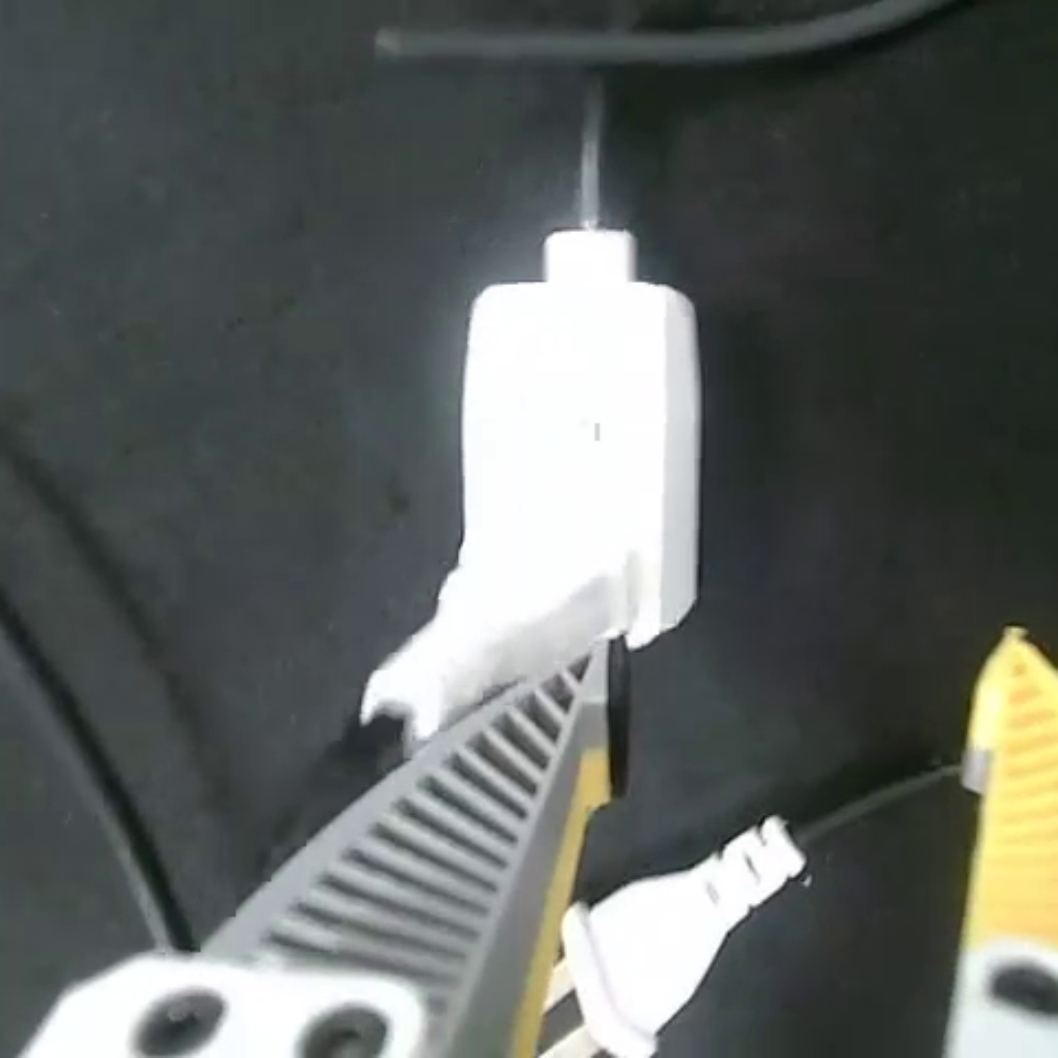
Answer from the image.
Question: Measuring in pixels up from the bottom edge of the photo, is the white socket at a greater height than the loose plug?
Answer: Yes.

Question: Which of the white socket or the loose plug sits with a smaller gap to the image's lower border?
Answer: The loose plug.

